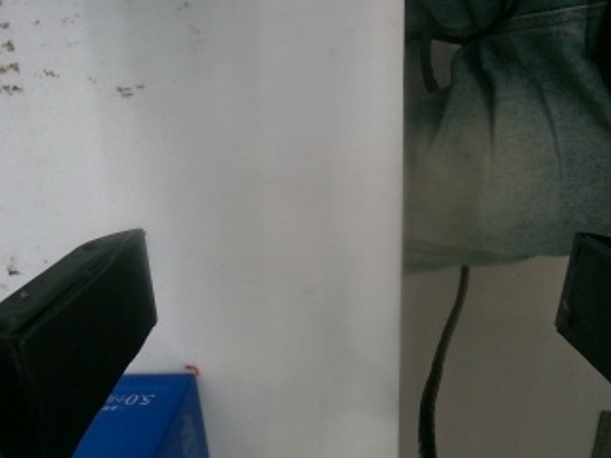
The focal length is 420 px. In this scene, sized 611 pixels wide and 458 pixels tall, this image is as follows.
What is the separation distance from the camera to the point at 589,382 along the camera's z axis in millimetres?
937

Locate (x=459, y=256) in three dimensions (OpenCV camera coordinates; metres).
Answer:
(0.140, 0.025, 0.376)

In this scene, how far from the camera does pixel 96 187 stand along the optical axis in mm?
258

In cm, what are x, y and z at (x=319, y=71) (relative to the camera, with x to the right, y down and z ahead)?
(0.8, -9.0, 23.5)

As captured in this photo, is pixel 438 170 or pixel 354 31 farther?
pixel 438 170

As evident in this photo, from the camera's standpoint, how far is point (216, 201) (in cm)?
25.7

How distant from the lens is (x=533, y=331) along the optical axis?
3.007 feet

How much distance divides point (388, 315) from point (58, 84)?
0.245 metres

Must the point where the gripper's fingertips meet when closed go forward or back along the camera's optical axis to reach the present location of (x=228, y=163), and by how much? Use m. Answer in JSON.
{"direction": "forward", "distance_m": 0.137}

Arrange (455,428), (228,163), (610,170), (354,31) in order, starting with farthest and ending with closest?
(455,428)
(610,170)
(228,163)
(354,31)

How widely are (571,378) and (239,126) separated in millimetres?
1035

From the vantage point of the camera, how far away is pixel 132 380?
28.5cm

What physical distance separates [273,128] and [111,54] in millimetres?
101

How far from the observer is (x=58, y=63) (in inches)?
9.42

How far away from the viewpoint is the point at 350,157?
24.7cm

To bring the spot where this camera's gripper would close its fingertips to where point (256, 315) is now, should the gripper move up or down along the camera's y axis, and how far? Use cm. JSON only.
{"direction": "down", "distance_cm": 5.0}

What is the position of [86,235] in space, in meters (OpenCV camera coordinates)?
(-0.139, 0.004, 0.266)

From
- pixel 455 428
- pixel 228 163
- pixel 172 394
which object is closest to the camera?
pixel 228 163

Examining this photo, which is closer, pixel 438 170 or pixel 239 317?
pixel 239 317

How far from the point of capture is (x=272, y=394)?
0.291 meters

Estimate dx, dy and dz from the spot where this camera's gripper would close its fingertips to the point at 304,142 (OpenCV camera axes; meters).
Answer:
(-0.012, -0.059, 0.132)

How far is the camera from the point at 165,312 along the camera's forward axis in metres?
0.277

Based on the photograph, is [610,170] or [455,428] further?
[455,428]

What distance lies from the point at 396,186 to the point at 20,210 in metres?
0.236

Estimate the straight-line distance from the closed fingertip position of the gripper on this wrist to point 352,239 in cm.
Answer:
14.7

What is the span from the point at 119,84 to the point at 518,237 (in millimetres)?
330
